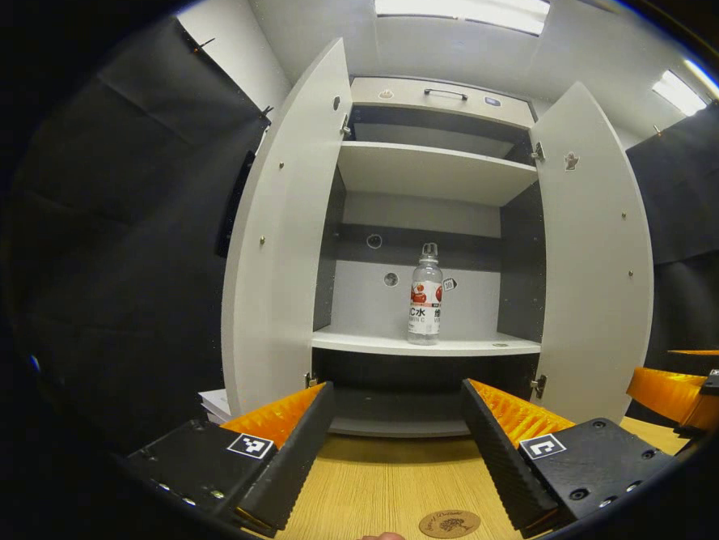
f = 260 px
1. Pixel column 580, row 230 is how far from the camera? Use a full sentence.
Relative to the camera, pixel column 580, row 230 sits at a depth of 319 millimeters.
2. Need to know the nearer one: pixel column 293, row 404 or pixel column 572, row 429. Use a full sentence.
Of pixel column 293, row 404 and pixel column 572, row 429, the camera is closer to pixel column 572, row 429.
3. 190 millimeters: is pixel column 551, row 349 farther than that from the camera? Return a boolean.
True
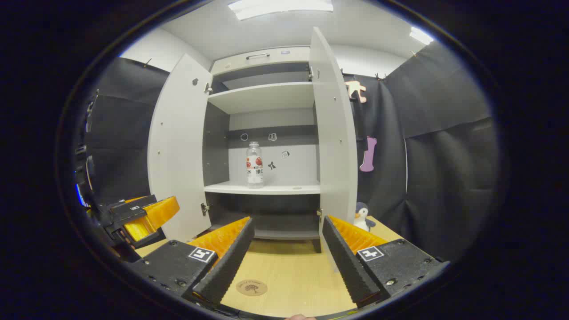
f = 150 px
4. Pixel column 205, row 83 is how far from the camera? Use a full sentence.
Relative to the camera, pixel column 205, row 83 sits at a depth of 367 millimeters.
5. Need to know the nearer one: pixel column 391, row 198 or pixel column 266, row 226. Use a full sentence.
Of pixel column 391, row 198 and pixel column 266, row 226, the camera is closer to pixel column 266, row 226.
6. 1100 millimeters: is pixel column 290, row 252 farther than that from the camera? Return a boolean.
False
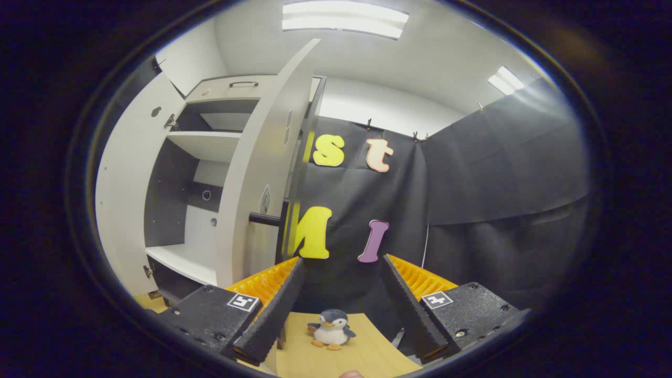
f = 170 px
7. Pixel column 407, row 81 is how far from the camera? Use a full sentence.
Relative to the camera, pixel column 407, row 81 sits at a depth of 1033 millimeters.
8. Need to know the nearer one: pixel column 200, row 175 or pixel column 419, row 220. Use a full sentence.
Of pixel column 200, row 175 and pixel column 419, row 220, the camera is closer to pixel column 200, row 175.
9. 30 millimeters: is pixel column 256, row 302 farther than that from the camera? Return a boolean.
True
